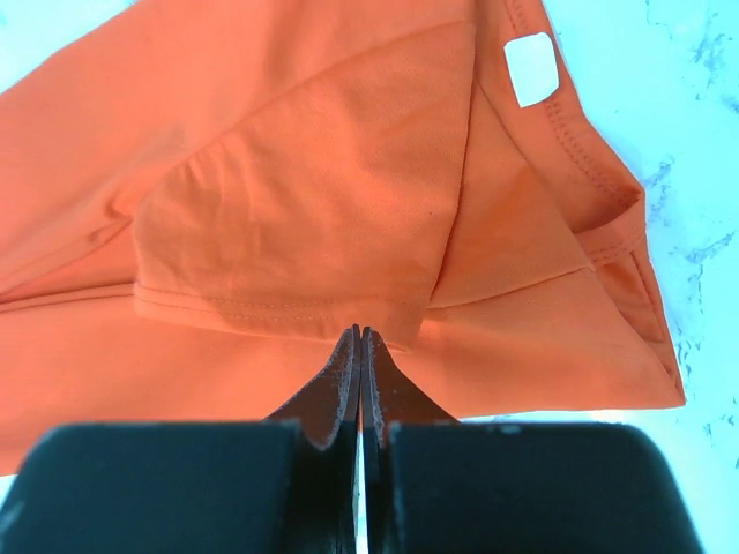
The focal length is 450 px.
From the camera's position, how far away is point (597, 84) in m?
0.17

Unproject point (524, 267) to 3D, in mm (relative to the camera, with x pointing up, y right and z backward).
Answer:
(4, 55, -158)

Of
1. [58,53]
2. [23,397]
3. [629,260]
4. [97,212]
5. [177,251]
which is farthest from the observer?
[23,397]

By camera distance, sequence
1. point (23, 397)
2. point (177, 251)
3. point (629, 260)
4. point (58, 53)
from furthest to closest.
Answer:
point (23, 397)
point (58, 53)
point (177, 251)
point (629, 260)

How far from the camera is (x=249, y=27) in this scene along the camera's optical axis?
0.20 metres

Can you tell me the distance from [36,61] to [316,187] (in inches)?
7.95

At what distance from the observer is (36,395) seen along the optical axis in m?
0.28

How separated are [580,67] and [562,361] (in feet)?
0.38

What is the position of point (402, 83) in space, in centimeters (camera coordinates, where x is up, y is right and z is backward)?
(7.8, 1.4, -18.1)

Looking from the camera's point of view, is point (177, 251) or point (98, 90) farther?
point (98, 90)

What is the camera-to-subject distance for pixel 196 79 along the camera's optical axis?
0.22m

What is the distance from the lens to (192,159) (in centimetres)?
21.1

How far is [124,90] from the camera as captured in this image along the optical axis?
0.777 ft

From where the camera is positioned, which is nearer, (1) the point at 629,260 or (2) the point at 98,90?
(1) the point at 629,260

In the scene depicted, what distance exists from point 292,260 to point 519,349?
10.2 centimetres

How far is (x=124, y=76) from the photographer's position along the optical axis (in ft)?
0.78

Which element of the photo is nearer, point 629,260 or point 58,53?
point 629,260

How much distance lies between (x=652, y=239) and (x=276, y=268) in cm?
15.4

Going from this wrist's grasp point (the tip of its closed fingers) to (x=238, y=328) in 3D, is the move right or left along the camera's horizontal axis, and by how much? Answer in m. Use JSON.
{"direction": "left", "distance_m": 0.055}

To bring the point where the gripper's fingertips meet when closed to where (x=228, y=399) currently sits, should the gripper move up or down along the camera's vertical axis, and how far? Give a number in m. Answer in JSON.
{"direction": "down", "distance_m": 0.040}

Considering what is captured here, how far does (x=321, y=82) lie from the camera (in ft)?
0.62

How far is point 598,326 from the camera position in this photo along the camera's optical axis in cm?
15.2

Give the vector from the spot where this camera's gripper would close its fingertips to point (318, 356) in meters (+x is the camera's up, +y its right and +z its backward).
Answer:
(-0.015, -0.021, -0.058)

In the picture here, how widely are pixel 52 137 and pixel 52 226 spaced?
53 millimetres

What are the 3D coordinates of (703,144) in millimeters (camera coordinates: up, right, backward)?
(49, 124, -165)

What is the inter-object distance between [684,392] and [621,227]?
71mm

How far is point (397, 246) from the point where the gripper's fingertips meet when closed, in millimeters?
55
